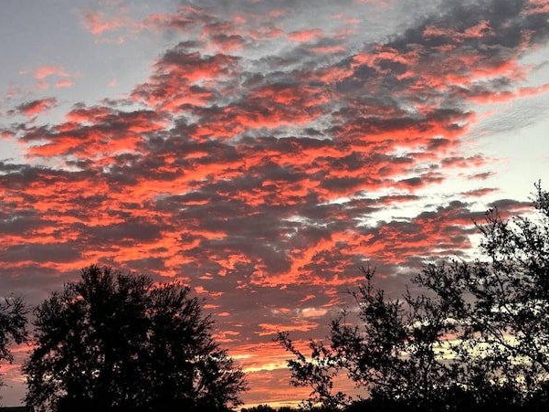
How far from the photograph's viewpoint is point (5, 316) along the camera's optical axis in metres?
35.8

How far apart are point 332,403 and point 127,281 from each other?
1400 inches

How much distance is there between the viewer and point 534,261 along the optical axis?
1954 cm

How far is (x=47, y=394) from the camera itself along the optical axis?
48.1 m

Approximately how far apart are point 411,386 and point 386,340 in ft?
5.46

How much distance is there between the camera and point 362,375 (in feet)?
64.4

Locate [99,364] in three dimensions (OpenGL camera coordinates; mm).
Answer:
(-13933, -12628, -47978)

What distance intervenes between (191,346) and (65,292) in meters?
11.6

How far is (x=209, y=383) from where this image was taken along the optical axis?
5022cm

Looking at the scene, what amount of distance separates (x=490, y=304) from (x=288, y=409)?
4192 centimetres

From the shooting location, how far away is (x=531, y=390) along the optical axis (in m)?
17.8

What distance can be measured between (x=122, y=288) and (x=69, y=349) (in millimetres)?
6587

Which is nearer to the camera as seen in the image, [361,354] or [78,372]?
[361,354]

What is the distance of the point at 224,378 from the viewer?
169ft

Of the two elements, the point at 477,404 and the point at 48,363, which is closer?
the point at 477,404

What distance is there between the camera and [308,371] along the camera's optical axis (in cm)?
2069

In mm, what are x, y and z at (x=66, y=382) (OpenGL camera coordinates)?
(-16286, -13787, -47259)

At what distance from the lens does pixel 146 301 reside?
5217cm

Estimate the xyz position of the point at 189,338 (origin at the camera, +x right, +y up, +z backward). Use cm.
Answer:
(-722, -1126, -5125)

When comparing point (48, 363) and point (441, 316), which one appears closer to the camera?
point (441, 316)

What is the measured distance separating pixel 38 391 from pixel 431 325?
38.4m
